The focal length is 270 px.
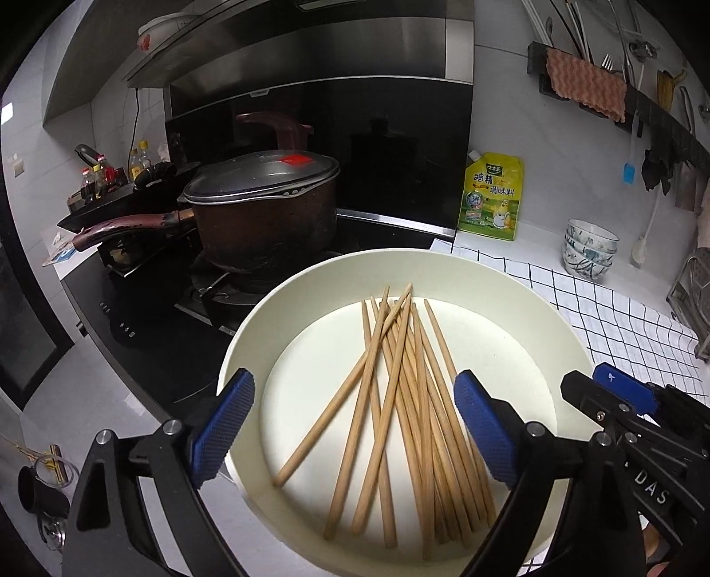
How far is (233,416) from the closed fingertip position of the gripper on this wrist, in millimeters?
63

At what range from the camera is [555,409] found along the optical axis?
182mm

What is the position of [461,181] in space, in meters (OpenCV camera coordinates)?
(0.191, -0.208, 0.430)

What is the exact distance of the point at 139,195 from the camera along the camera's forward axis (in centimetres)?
31.2

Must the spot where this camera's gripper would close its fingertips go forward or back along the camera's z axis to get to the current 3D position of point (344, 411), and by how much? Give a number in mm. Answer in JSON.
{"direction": "forward", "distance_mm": 68}

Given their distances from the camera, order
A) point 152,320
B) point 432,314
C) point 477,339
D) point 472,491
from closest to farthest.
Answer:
point 472,491 < point 477,339 < point 432,314 < point 152,320

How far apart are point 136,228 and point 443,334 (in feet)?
1.176

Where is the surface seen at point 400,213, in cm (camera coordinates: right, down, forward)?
(9.0, -16.7, 51.9)

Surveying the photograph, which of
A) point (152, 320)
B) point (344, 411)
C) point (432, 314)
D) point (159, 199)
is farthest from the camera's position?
point (159, 199)

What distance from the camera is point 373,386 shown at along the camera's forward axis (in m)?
0.213

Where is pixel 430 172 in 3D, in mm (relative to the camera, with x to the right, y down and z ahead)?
(137, -227, 446)

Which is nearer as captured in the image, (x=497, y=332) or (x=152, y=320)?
(x=497, y=332)

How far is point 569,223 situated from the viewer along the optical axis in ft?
1.212

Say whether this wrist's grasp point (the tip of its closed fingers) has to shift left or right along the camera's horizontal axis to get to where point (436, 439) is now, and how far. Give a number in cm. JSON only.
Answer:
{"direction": "right", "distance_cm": 6.0}

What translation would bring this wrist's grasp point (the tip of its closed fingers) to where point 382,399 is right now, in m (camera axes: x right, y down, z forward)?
(0.023, 0.047, 0.076)

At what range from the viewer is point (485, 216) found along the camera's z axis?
0.482 meters

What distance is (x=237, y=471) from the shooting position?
0.109 metres

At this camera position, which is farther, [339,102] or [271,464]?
[339,102]

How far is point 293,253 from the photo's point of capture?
0.282 metres

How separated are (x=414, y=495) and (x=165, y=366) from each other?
285mm

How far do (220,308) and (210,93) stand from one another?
629 mm

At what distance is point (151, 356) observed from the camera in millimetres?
260

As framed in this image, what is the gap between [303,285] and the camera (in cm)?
24.6

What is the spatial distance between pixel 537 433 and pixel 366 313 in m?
0.222

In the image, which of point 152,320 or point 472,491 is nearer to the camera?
point 472,491

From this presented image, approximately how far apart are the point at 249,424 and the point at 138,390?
0.173m

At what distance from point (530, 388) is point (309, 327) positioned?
0.226 metres
